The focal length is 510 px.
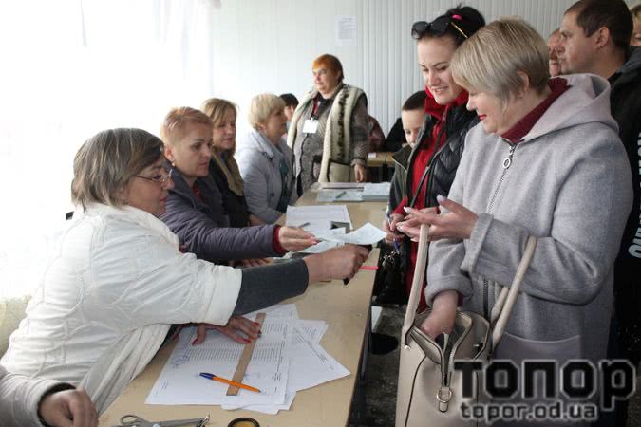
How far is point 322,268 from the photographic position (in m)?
1.68

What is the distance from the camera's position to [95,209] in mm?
1455

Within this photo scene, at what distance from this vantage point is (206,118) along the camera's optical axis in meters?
2.43

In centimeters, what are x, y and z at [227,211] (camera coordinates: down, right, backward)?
(-1, -52, -286)

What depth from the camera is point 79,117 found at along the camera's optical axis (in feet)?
8.35

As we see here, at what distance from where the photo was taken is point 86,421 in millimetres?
1145

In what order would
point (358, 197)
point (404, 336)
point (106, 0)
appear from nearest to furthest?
point (404, 336) < point (106, 0) < point (358, 197)

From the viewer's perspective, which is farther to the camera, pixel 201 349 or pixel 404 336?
pixel 201 349

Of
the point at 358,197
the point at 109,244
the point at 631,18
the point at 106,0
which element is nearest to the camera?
the point at 109,244

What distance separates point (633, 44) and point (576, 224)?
2.36m

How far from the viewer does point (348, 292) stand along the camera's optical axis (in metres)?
1.88

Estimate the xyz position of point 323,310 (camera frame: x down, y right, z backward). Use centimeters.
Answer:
(33, 1, -173)

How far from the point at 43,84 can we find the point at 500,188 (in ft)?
6.58

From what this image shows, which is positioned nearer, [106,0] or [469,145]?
[469,145]

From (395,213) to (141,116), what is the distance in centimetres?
200

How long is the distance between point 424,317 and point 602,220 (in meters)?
0.46

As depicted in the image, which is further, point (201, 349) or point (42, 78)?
point (42, 78)

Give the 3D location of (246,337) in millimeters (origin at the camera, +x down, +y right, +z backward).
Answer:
(372, -223, -1532)

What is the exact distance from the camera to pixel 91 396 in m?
1.38

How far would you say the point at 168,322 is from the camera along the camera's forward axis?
1403 mm

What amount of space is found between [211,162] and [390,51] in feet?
14.1

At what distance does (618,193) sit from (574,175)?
10 centimetres

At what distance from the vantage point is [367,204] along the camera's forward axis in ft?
10.8
